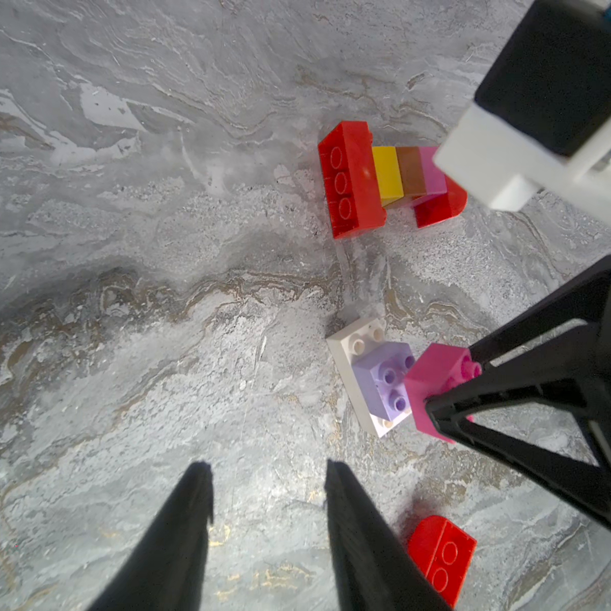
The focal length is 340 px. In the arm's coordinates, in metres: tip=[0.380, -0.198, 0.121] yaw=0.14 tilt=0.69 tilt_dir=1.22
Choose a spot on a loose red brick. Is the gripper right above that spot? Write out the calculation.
Loose red brick: pixel (442, 554)
Where the gripper would land: (202, 408)
Error right in the image: about 0.154 m
Error up in the image: about -0.095 m
Image right, in the arm's axes = (cos(yaw), sin(yaw)) = (cos(0.14), sin(0.14)) = (0.990, 0.140)
Image up, in the arm's axes = (-sin(yaw), cos(yaw)) = (-0.140, 0.990)
Move = error right * image right + error up * image up = 0.154 * (0.990, 0.140) + (-0.095) * (-0.140, 0.990) = (0.166, -0.072) m
New position = tip + move = (0.380, -0.198) + (0.166, -0.072) = (0.546, -0.270) m
Length of the move = sqrt(0.166^2 + (-0.072)^2) = 0.181 m
Lined up (within 0.02 m)? 0.181 >= 0.02, so no
